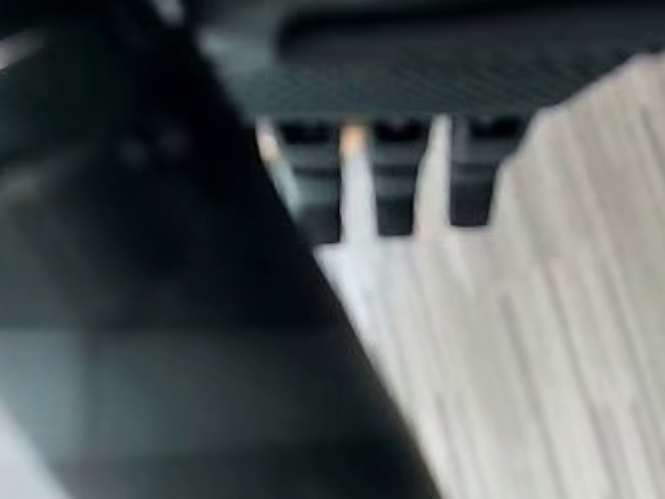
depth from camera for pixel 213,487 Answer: 0.059 meters.
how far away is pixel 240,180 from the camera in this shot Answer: 0.060 meters.
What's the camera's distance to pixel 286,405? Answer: 0.060 meters.
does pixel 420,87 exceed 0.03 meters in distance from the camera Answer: Yes.
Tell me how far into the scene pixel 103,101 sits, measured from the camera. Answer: 0.055 meters.
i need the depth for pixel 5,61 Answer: 0.056 meters.
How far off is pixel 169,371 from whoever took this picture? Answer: 0.058 meters.
